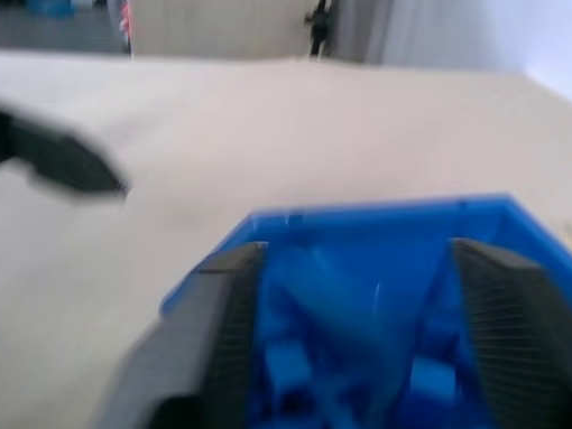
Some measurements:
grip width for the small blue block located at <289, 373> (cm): 1.9
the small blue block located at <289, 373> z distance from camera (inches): 7.2
